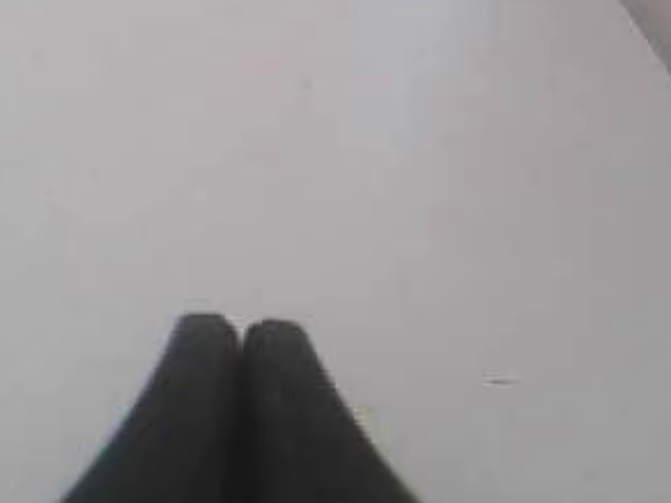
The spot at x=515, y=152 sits four hundred twenty-eight millimetres from the camera.
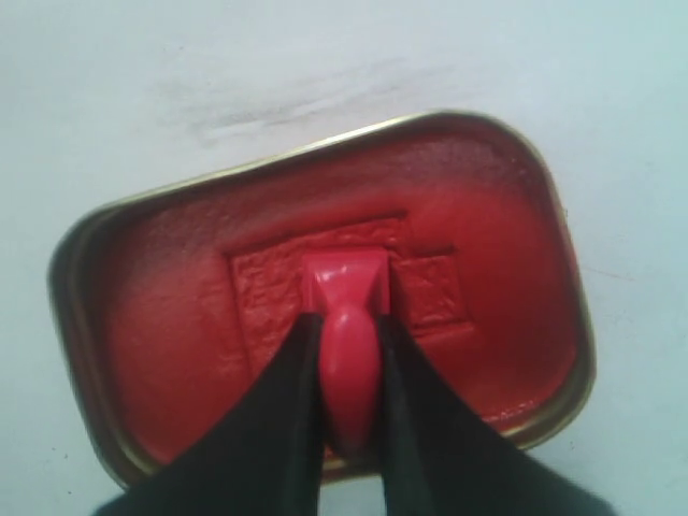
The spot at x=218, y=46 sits one hundred eighty-one millimetres from the camera.
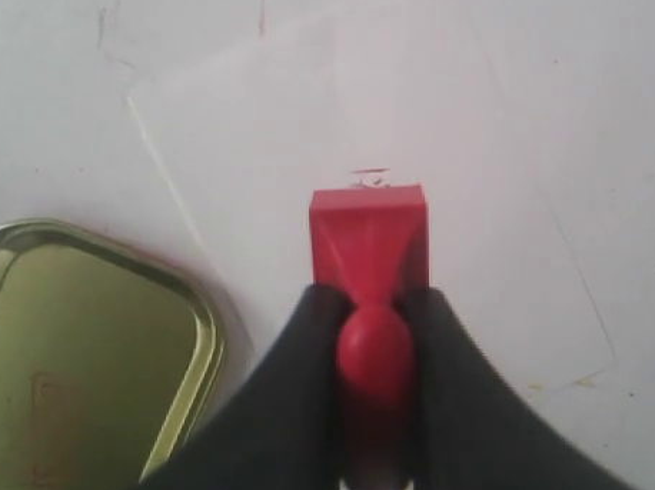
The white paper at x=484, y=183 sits two hundred seventeen millimetres from the camera.
